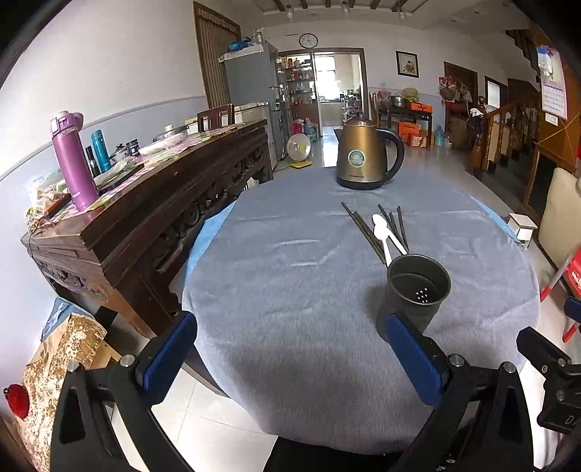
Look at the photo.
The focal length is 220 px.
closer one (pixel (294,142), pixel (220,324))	pixel (220,324)
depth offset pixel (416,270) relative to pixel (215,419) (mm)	-384
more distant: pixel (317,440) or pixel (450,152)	pixel (450,152)
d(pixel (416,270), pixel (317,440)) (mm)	252
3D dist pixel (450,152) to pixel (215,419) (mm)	5003
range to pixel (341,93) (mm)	3869
